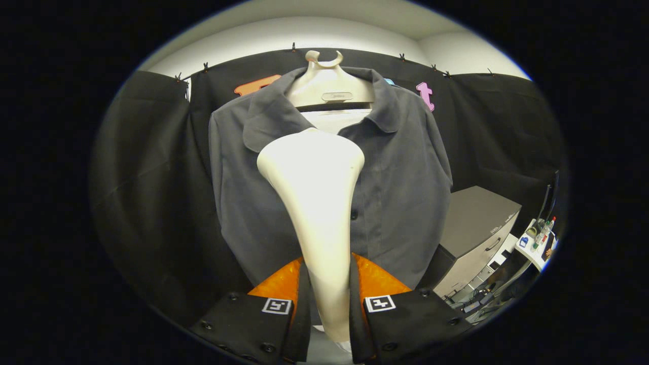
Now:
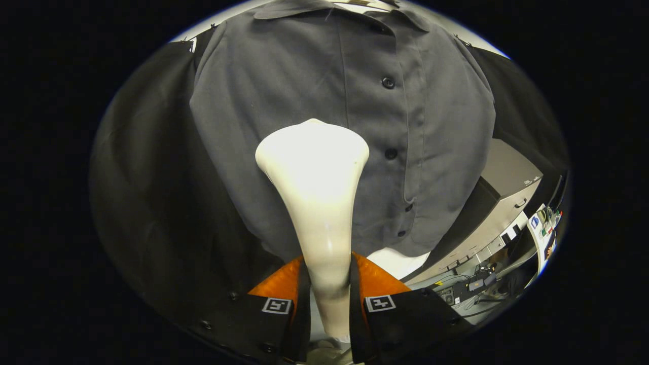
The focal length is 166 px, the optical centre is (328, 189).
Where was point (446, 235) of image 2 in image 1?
[423, 286]
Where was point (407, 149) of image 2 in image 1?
[367, 247]
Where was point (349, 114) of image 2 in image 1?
hidden
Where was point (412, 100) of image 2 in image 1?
[369, 215]
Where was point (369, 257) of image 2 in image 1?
hidden
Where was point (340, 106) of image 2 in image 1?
hidden
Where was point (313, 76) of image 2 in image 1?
hidden
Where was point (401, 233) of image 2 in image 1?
hidden
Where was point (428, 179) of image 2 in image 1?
[388, 259]
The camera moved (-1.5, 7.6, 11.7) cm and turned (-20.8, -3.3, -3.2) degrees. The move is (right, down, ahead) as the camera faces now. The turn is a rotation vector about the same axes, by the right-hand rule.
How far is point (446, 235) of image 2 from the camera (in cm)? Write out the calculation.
In image 1: (423, 286)
Lens distortion: too large to triangulate
Depth ≈ 37.4 cm
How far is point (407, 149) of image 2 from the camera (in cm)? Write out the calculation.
In image 1: (367, 247)
Lens distortion: too large to triangulate
Depth ≈ 18.4 cm
